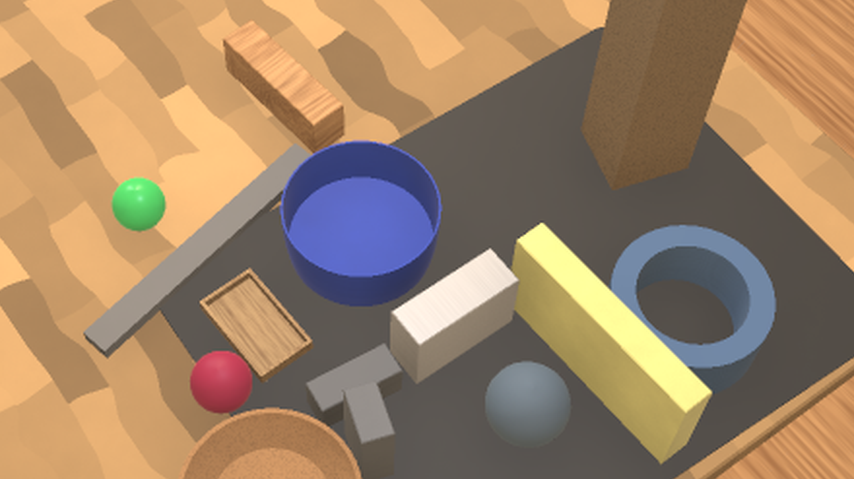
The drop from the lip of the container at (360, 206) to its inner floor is 43 mm.
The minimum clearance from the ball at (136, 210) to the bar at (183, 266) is 25 mm.
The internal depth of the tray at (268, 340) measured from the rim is 8 mm.
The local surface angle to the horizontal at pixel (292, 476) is 0 degrees.
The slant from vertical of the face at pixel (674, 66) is 0 degrees.
